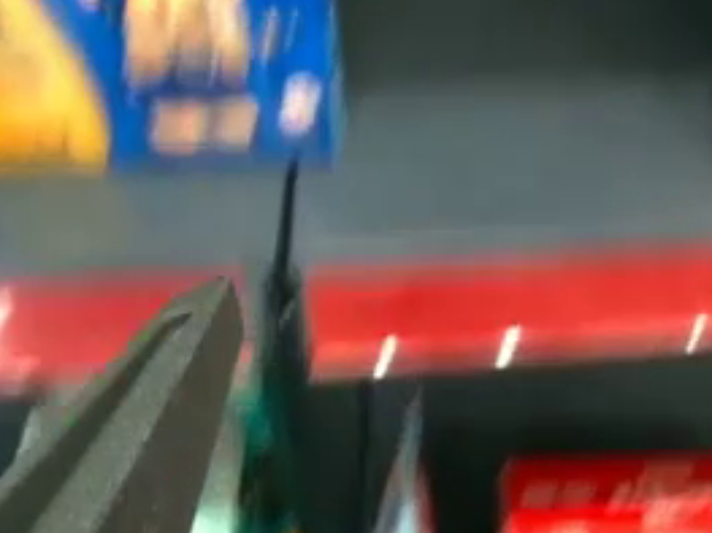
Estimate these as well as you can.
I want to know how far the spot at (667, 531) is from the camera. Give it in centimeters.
58.1 centimeters
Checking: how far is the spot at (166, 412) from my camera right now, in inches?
4.3 inches
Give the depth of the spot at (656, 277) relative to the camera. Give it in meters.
0.367 meters
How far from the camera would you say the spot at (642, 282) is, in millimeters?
369 millimeters
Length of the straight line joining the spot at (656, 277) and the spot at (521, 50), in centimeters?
19.1 centimeters
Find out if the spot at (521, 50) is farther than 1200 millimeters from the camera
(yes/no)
no
